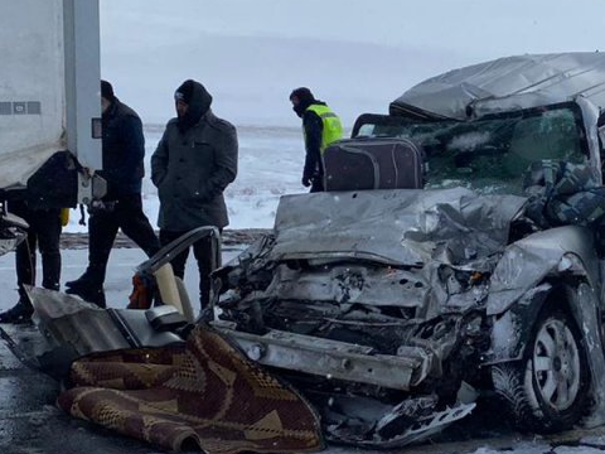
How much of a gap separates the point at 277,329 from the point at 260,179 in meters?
19.3

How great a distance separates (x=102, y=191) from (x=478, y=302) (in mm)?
1949

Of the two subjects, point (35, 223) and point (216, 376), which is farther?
point (35, 223)

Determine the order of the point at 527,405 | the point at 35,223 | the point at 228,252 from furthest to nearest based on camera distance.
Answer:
the point at 228,252, the point at 35,223, the point at 527,405

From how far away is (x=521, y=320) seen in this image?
5431 mm

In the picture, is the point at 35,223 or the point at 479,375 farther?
the point at 35,223

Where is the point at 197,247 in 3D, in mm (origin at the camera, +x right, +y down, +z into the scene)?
(-781, 156, 9727)

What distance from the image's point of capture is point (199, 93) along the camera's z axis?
931 centimetres

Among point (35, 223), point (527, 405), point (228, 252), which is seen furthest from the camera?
point (228, 252)

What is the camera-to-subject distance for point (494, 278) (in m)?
5.55

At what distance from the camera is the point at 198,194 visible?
30.4 feet

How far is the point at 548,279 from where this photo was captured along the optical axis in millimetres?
5684

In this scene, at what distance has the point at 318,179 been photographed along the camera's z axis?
1140 cm

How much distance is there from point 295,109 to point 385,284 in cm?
689

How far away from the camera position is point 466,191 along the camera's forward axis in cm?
621

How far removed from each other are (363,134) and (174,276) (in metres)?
1.47

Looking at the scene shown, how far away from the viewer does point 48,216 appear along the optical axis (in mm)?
9047

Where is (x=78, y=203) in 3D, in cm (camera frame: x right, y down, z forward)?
(-104, -11, 617)

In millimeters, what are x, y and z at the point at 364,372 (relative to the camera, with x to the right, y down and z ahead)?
(266, 618, 5366)

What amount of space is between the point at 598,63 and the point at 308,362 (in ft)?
9.76

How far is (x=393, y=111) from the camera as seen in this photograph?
765 centimetres

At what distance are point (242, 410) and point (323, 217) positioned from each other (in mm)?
1065

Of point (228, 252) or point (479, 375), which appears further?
point (228, 252)
